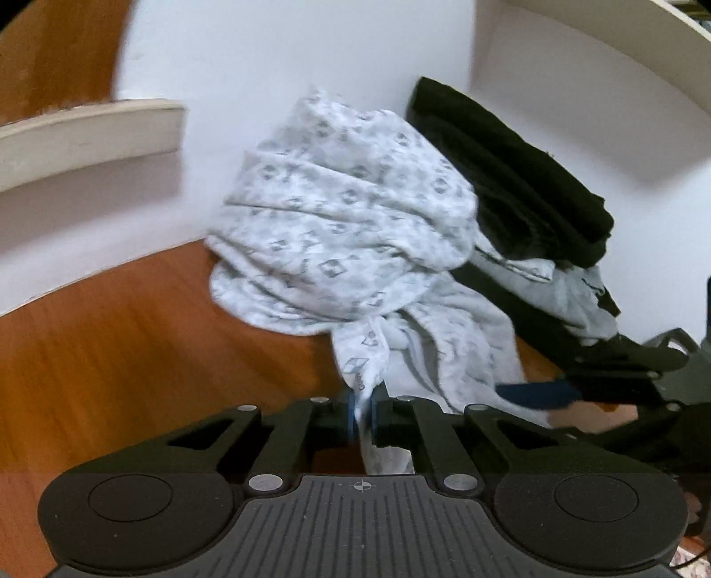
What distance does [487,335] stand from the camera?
0.20 m

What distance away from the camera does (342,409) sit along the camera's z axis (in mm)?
103

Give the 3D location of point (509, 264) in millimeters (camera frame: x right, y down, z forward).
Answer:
(156, -36, 328)

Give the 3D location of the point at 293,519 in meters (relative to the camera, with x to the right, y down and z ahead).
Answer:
(-0.012, 0.038, 0.046)

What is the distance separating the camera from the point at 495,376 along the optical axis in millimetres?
189

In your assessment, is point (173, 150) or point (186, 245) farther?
point (186, 245)

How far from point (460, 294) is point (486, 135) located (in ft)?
0.75

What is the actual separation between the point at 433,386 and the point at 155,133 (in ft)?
0.67

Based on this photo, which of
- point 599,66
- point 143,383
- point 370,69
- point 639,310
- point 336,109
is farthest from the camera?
point 639,310

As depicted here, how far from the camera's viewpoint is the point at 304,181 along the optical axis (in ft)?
0.61

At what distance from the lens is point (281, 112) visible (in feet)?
0.79

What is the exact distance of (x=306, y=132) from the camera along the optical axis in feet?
0.59

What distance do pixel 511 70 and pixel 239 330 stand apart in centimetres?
62.3

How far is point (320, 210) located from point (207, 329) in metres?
0.09

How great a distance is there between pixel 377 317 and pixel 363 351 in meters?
0.03

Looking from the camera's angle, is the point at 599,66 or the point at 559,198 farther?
the point at 599,66

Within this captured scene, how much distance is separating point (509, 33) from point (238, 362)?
679mm

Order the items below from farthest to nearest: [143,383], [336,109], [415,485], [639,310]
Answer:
[639,310] > [336,109] > [143,383] > [415,485]

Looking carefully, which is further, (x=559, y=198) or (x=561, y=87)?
(x=561, y=87)

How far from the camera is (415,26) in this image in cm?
30.2

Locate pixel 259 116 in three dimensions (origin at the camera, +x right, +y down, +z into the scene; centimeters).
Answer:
(-8.2, -14.5, 22.6)

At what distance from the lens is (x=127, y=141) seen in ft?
0.40

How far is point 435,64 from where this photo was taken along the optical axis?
386 millimetres
